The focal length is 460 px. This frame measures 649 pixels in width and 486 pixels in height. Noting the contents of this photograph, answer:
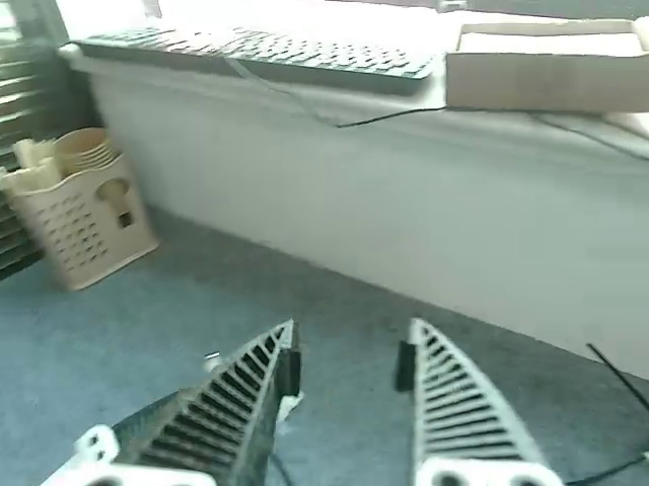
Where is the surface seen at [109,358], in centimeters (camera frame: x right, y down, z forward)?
(-26.1, 13.2, 52.7)

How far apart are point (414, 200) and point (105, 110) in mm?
506

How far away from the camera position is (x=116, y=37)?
0.615 m

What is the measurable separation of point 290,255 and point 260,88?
0.267m

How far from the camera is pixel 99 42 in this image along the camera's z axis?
24.22 inches

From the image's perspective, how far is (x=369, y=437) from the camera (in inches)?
17.65

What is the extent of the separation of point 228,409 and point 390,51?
1.545 ft

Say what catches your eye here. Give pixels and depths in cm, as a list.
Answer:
- cream slotted basket (80, 218): 59.7 cm

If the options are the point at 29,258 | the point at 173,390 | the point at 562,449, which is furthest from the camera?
the point at 29,258

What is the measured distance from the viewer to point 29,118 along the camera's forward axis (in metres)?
0.677

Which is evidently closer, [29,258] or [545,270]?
[545,270]

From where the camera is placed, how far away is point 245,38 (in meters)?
0.540

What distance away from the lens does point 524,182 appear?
0.440 m

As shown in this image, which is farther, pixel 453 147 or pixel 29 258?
pixel 29 258

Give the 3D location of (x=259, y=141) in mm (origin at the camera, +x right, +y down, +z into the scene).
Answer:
(-98, -130, 578)

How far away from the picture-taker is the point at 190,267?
65.8 centimetres

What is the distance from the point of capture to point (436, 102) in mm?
425

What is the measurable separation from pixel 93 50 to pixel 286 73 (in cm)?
32.7
